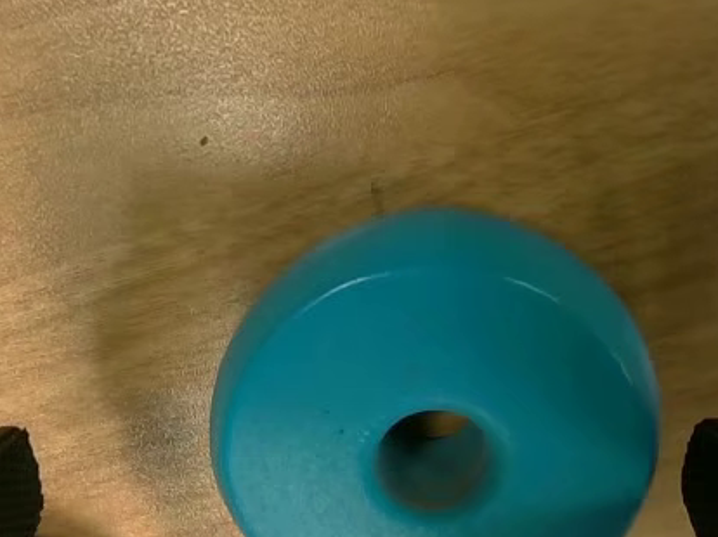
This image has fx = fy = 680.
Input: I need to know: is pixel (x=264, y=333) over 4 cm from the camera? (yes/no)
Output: yes
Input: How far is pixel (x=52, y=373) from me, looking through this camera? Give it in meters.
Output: 0.112 m
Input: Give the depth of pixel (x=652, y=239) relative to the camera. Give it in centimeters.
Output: 9.9 cm
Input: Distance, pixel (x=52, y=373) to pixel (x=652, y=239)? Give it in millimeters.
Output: 96 mm
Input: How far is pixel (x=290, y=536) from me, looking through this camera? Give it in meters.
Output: 0.096 m
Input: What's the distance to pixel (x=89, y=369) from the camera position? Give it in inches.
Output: 4.4 in
